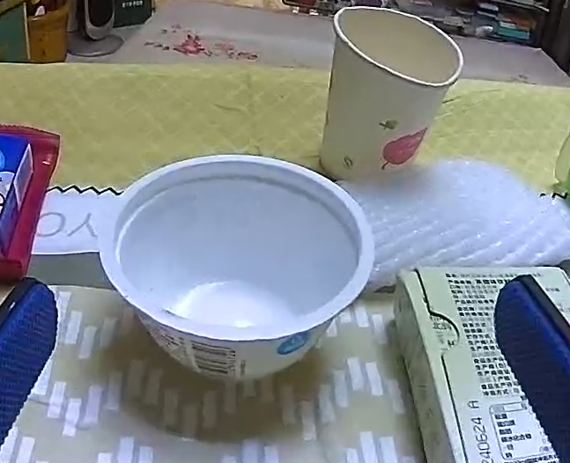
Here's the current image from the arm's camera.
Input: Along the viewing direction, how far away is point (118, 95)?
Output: 31.9 centimetres.
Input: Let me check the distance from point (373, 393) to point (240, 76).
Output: 22.8 centimetres.
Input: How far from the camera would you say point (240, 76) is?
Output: 34.4 centimetres.
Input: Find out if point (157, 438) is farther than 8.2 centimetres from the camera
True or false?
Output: True.
